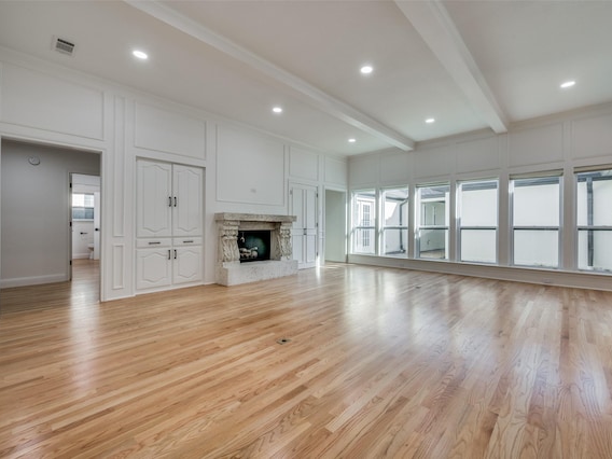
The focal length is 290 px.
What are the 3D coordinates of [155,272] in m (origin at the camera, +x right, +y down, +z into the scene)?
(-2.46, 0.70, 4.76)

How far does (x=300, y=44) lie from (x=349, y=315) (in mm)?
3244

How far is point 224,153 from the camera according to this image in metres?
5.72

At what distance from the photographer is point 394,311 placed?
366 centimetres

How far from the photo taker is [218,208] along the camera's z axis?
18.4 feet

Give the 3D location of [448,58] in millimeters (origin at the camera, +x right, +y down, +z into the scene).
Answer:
(1629, -1944, 3271)

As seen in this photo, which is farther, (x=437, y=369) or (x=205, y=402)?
(x=437, y=369)

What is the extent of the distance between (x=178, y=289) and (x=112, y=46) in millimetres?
3538

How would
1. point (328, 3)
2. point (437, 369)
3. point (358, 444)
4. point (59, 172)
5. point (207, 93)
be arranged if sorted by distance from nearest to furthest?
point (358, 444) → point (437, 369) → point (328, 3) → point (207, 93) → point (59, 172)

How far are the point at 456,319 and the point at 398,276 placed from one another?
2978 millimetres

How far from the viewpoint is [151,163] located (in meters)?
4.75

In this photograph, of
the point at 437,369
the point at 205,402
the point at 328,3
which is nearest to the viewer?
the point at 205,402

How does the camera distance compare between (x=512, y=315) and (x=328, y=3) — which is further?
(x=512, y=315)

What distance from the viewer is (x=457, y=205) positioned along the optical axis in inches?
262

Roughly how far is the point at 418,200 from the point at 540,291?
3234mm

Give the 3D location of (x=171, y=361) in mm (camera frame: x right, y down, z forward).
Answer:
(-1077, 1063, 2335)

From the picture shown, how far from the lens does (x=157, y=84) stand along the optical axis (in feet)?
14.1

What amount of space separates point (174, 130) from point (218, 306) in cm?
310

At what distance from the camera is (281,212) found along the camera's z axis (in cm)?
691

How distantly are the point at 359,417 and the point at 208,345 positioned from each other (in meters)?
1.56

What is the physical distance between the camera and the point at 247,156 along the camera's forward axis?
6.12m

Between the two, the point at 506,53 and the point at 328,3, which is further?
the point at 506,53

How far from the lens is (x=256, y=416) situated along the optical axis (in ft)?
5.40
